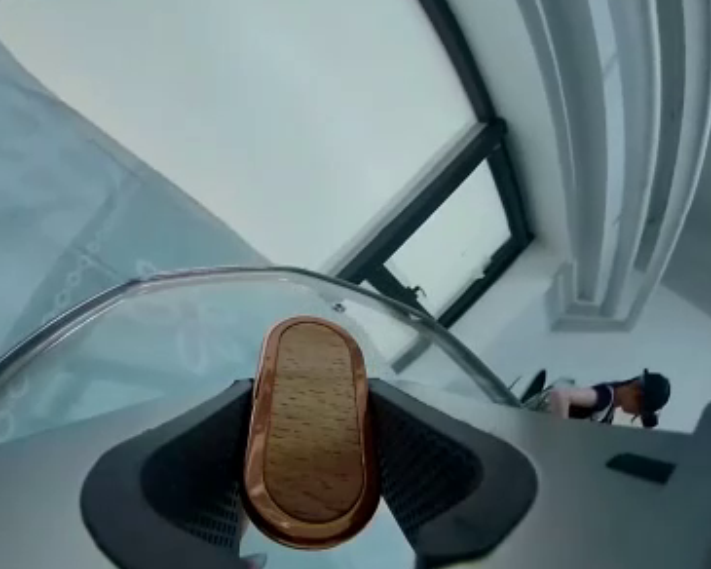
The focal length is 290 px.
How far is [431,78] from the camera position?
1002mm

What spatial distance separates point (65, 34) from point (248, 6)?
0.560 metres

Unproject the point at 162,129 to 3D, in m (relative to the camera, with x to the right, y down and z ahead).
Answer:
(-0.580, -0.461, 0.690)

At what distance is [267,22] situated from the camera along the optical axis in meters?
0.646

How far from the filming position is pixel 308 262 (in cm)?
123.5

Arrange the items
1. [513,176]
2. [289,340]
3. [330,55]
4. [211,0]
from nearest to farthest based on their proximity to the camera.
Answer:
[289,340] < [211,0] < [330,55] < [513,176]

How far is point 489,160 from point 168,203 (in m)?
1.390

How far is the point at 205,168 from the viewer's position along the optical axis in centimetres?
82.4

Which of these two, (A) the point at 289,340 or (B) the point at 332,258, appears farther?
(B) the point at 332,258

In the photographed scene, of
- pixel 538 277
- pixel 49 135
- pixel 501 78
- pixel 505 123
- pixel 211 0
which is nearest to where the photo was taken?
pixel 49 135

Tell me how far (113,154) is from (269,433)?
553 millimetres

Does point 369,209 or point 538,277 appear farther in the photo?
point 538,277

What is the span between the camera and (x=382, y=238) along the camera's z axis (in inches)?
48.55

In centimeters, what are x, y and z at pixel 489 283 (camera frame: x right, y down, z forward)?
(84.7, 1.0, 182.9)

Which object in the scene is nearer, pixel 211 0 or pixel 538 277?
pixel 211 0

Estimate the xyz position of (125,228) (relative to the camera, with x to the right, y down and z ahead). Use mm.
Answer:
(-283, -61, 293)

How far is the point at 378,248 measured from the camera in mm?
1229

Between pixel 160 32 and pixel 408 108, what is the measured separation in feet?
3.002

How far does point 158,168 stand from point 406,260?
1.140 meters

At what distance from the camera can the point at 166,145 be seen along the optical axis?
28.46 inches

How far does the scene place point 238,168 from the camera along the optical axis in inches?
34.52

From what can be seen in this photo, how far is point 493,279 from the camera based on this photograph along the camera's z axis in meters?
1.826

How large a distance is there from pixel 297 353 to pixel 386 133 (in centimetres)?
114.0
